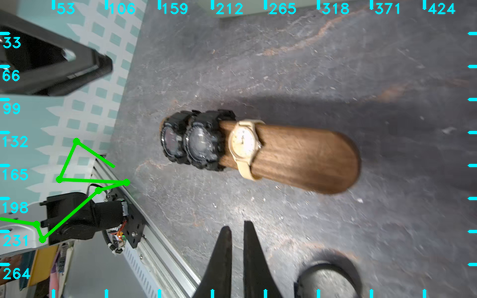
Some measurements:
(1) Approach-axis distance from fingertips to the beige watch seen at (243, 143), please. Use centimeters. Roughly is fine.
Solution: approximately 9 cm
